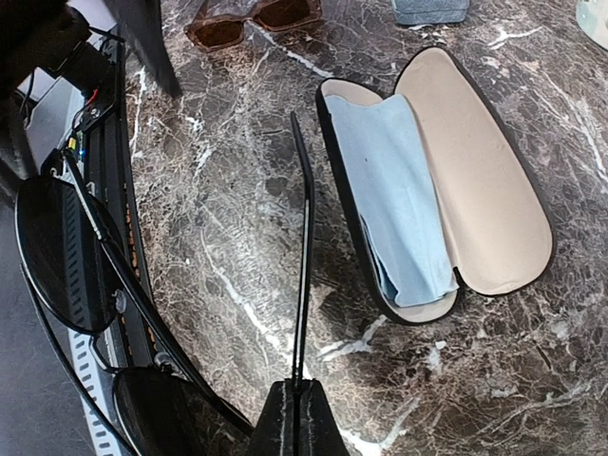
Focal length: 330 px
[request] Find the distance between the point at (300,12) and the camera. In cm, please.
[reply] ~27.6cm.
[request] Find the depth of the point at (222,217). In cm, please.
[reply] ~24.1cm.
[request] What is the true 3D distance from the point at (300,12) to the point at (517,397) (cm)?
[reply] ~35.9cm.
[request] How far is the point at (312,310) from me, looking through this camera (cm)?
[reply] ~19.6cm.
[request] Please give distance of the point at (222,217) from the point at (422,293). In cm, please.
[reply] ~15.2cm.
